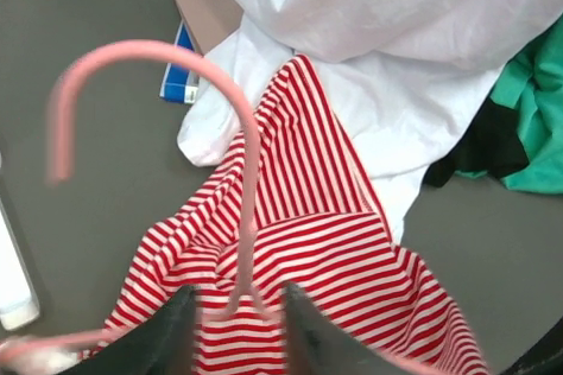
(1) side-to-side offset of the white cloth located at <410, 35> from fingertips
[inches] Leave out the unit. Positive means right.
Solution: +5.3
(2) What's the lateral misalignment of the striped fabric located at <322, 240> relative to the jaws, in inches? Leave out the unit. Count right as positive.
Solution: +2.7
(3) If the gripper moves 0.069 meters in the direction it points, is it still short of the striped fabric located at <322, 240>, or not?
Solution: Yes.
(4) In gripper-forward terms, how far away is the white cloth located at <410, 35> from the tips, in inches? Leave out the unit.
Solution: 10.9
